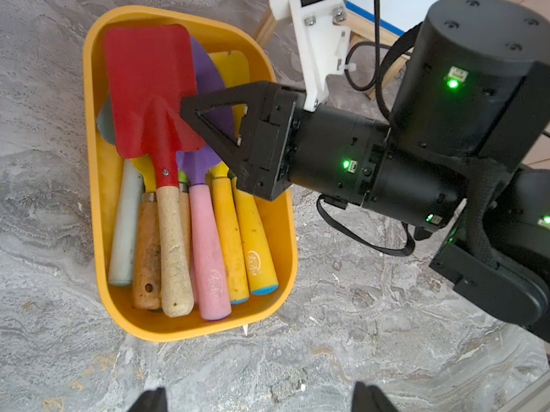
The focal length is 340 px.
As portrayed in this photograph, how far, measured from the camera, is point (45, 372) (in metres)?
0.26

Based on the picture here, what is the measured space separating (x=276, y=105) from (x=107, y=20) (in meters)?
0.15

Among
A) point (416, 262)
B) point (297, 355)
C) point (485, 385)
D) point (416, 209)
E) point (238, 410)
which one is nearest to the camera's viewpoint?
point (416, 209)

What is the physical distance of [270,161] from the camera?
211 millimetres

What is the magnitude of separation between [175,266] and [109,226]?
71mm

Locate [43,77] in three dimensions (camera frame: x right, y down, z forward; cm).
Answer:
(-19.6, -10.2, 28.3)

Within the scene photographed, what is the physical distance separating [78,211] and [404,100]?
25.9 cm

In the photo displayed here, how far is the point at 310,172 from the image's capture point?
225 mm

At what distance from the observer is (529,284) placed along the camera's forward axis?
0.18m

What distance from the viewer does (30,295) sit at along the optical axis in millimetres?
258

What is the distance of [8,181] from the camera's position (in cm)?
26.1

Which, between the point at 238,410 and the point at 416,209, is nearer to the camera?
the point at 416,209

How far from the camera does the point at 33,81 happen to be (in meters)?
0.28

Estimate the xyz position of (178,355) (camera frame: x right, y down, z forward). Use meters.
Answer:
(-0.087, 0.126, 0.307)

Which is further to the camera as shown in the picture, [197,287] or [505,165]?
[197,287]

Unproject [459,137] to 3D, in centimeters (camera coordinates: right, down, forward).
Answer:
(8.8, -3.1, 17.0)

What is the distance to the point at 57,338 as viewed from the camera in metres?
0.26

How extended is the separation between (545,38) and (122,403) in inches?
13.76

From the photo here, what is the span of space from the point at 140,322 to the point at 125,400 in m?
0.09

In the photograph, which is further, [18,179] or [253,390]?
[253,390]

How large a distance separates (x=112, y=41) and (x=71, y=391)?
0.25 m

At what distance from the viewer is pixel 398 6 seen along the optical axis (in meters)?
0.37

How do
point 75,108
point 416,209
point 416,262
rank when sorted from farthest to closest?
point 416,262 → point 75,108 → point 416,209
